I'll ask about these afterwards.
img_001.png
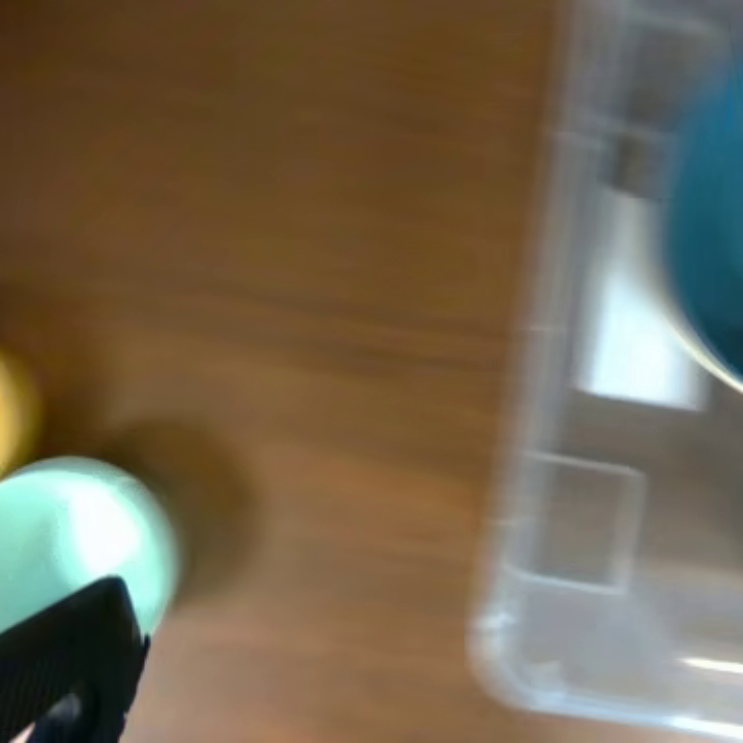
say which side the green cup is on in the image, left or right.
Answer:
Left.
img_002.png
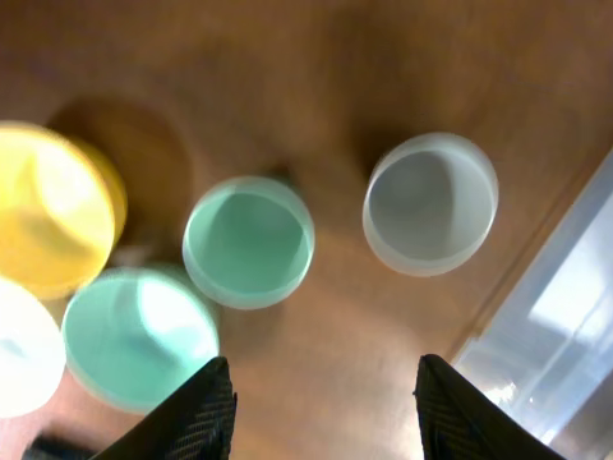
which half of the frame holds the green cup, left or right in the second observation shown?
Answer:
Left.
